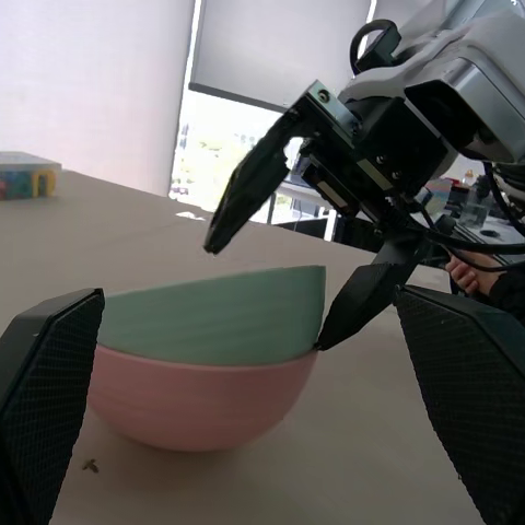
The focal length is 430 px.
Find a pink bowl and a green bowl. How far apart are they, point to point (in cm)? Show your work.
Pink bowl: pixel (165, 405), depth ≈ 17.3 cm
Green bowl: pixel (258, 317), depth ≈ 17.3 cm
Difference in the image plane ≈ 5.1 cm
Depth difference = 17.3 - 17.3 = 0.0 cm
Straight-line distance = √(difference in the image plane² + depth difference²) = √(5.1² + 0.0²) = 5.1 cm
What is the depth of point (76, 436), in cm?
8.3
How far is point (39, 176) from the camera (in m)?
0.647
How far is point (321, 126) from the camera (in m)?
0.196
